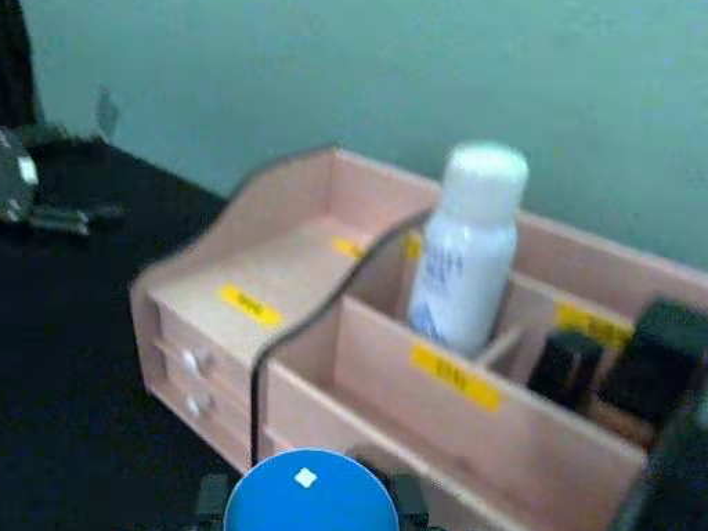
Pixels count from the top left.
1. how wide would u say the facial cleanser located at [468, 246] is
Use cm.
~4.2cm
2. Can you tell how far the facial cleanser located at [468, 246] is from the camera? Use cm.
~24.9cm
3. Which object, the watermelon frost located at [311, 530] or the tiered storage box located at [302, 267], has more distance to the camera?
the tiered storage box
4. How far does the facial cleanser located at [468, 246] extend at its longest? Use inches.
~3.9in
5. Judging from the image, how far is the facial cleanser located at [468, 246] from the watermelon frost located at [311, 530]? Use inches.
~6.2in
